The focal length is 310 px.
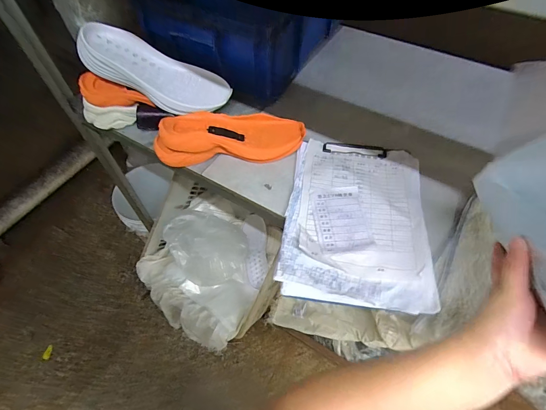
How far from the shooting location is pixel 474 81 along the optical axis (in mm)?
605

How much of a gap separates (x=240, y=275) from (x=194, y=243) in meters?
0.217

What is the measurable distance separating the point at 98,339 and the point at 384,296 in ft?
4.929

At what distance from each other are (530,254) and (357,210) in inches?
10.09

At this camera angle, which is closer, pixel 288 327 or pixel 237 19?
pixel 237 19

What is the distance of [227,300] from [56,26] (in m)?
0.896

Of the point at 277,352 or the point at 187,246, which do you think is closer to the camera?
the point at 187,246

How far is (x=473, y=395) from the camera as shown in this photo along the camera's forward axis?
0.276m

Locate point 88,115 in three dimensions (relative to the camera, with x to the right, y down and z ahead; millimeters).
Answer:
(-377, -184, 640)

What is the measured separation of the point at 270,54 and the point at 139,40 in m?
0.268

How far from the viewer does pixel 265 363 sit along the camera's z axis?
1341 mm

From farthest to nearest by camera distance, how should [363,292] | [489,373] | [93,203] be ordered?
[93,203]
[363,292]
[489,373]

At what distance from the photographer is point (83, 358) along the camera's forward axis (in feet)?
4.421

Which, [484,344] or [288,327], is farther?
[288,327]

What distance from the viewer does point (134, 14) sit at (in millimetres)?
669

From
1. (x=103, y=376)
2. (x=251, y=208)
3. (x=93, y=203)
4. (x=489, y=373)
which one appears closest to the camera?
(x=489, y=373)

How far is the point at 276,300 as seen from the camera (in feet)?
4.168

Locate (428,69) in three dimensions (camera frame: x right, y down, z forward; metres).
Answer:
(0.333, -0.290, 0.669)

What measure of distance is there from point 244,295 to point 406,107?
0.811 metres

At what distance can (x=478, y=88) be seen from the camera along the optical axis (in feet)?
1.966

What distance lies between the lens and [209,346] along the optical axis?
1.079 m

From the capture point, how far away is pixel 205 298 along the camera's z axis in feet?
3.557

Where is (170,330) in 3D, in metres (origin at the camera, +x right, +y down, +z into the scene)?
(-0.466, 0.570, 1.419)
